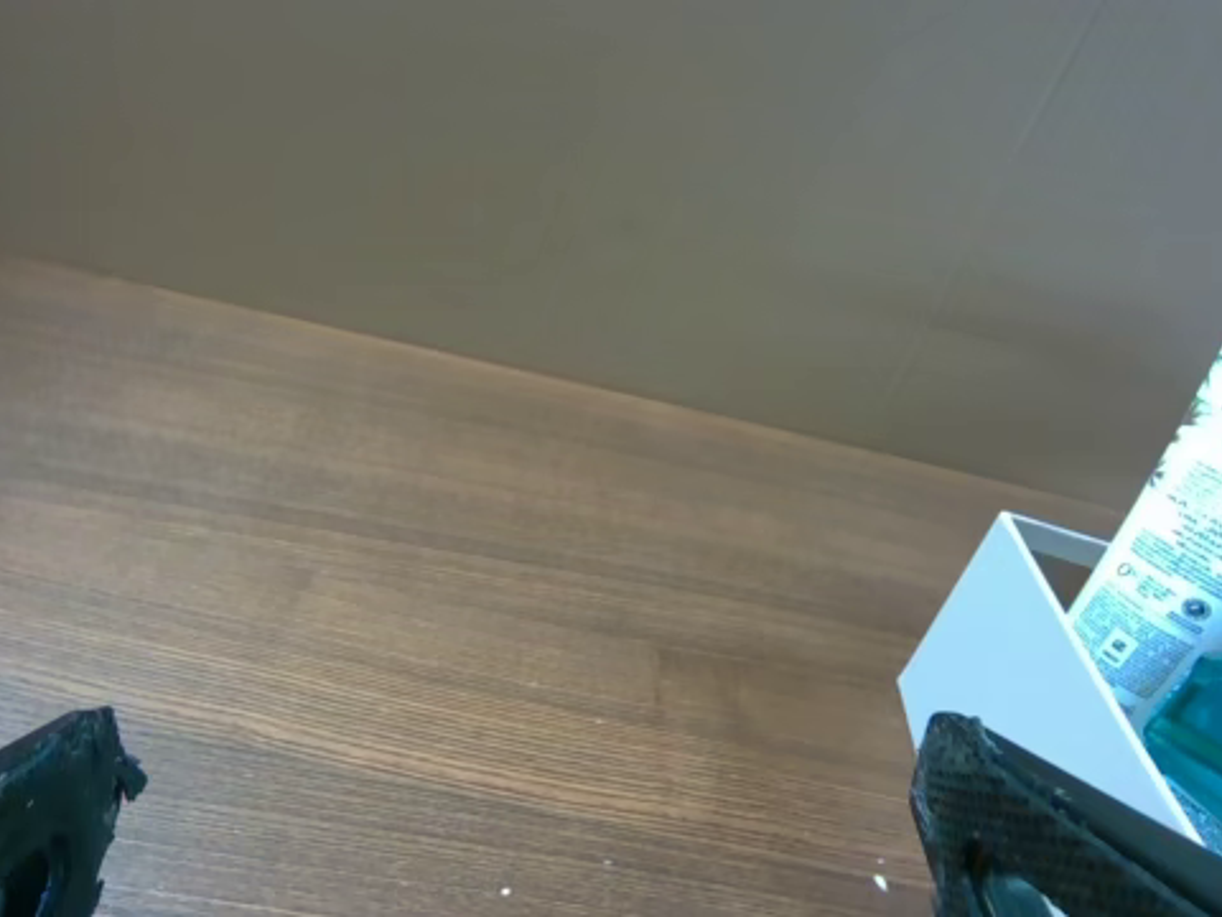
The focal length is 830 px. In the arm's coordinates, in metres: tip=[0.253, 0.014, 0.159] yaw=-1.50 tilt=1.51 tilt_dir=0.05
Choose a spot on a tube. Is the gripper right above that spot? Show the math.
Tube: pixel (1218, 561)
Spot straight below the gripper: below the picture
Error right in the picture ≈ 0.269 m
Error up in the picture ≈ 0.172 m
Picture right, in the arm's axes = (cos(yaw), sin(yaw)) = (cos(-1.50), sin(-1.50)) = (0.071, -0.997)
Picture up, in the arm's axes = (-sin(yaw), cos(yaw)) = (0.997, 0.071)
Move = error right × picture right + error up × picture up = 0.269 × (0.071, -0.997) + 0.172 × (0.997, 0.071) = (0.191, -0.256) m
New position = tip + move = (0.253, 0.014) + (0.191, -0.256) = (0.444, -0.242) m
Distance to move = √(0.191² + (-0.256)²) = 0.319 m
Lined up (within 0.02 m)? 0.319 ≥ 0.02, so no
